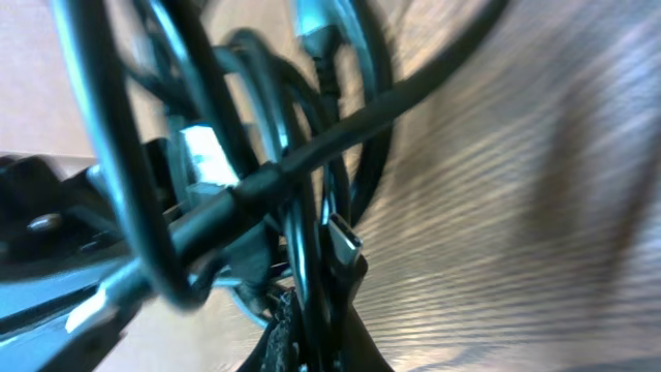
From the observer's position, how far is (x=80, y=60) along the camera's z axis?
0.052m

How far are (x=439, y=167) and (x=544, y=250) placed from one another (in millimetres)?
55

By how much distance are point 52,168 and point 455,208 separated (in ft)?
0.602

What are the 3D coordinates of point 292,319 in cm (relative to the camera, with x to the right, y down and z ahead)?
(-0.8, 3.0, 7.3)

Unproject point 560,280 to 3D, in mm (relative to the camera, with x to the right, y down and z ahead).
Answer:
(74, 31, 106)

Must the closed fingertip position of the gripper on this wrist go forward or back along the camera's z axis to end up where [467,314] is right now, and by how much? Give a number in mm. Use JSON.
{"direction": "forward", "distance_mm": 43}

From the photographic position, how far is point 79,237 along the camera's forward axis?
0.142 m

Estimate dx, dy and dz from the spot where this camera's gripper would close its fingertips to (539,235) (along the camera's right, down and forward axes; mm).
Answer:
(71, -18, 17)

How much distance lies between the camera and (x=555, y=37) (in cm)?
10.7

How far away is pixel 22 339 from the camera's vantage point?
111 millimetres

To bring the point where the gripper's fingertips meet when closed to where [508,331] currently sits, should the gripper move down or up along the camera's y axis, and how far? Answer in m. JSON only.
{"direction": "down", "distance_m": 0.019}

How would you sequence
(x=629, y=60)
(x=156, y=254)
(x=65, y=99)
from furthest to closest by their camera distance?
(x=65, y=99) → (x=629, y=60) → (x=156, y=254)

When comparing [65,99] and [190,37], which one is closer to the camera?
[190,37]

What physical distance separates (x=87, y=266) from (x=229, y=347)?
1.762 feet

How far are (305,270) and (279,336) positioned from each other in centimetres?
1.6

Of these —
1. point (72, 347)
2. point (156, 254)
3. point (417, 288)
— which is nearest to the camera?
point (156, 254)

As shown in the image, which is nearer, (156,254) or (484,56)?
(156,254)

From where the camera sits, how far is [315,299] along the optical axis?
0.077 metres

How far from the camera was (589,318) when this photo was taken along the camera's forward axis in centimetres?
9.9

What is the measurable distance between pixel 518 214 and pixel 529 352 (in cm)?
4.8

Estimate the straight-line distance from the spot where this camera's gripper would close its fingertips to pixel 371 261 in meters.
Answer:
0.107

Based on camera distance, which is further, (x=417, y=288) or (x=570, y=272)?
(x=417, y=288)

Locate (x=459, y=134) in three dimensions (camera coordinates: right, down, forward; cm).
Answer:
(5.6, -2.1, 14.2)

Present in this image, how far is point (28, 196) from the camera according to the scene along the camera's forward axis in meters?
0.141

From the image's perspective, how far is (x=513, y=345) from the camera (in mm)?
120

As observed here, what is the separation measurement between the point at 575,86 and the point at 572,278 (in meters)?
0.059

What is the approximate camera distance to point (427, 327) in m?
0.158
